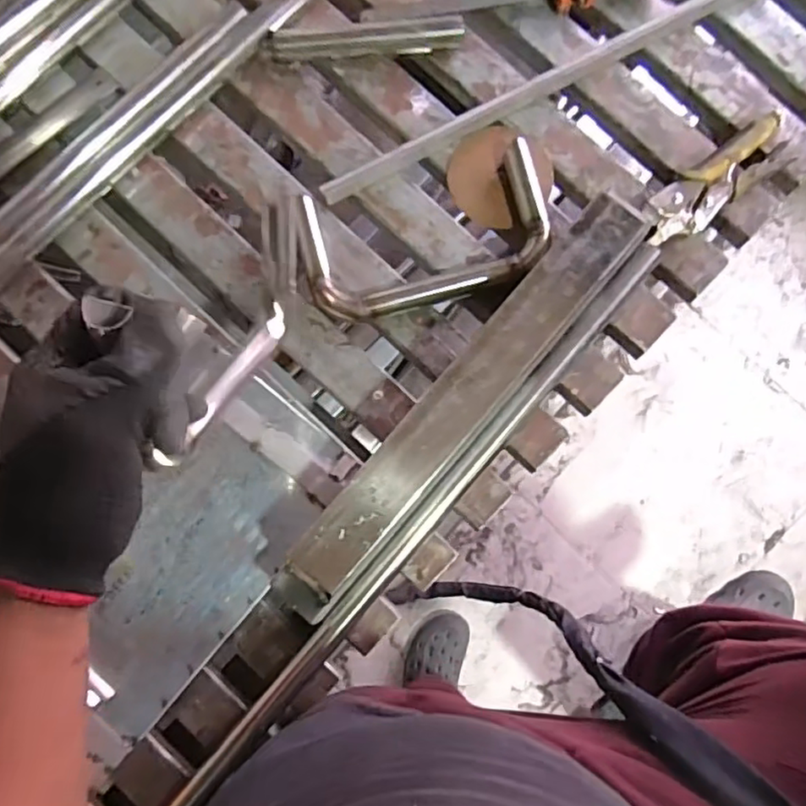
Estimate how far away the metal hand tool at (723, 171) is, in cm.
59.5
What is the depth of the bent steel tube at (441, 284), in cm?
59.1
